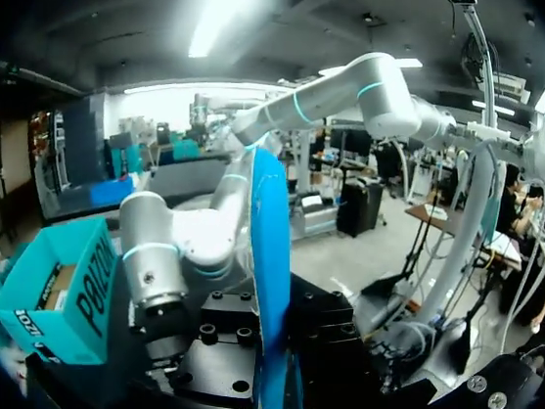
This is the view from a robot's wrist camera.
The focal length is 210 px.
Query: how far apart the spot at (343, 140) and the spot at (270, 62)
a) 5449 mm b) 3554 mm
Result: b)
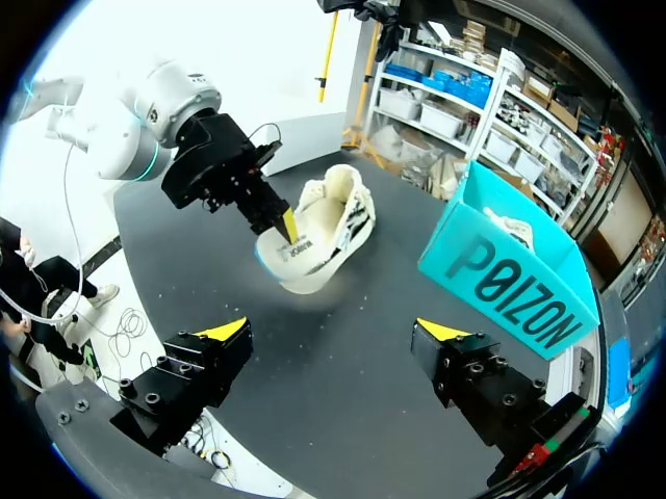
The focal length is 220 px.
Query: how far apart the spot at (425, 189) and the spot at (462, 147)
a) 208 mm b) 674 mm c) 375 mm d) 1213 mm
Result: b)
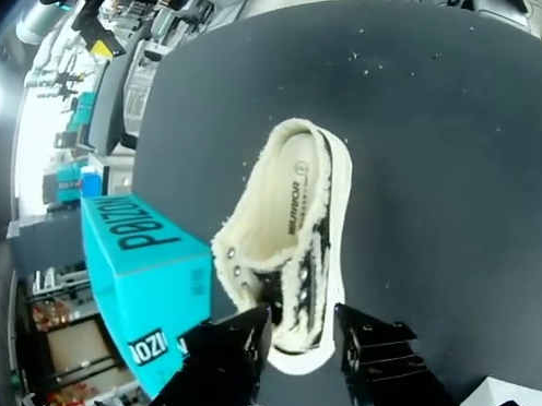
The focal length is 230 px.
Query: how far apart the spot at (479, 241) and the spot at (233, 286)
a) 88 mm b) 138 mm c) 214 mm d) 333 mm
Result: c)
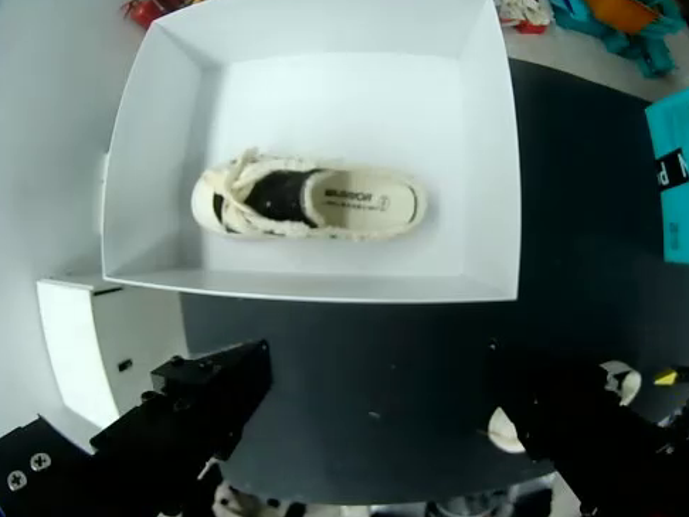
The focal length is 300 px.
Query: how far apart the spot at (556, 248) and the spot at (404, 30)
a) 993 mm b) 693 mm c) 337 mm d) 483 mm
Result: c)
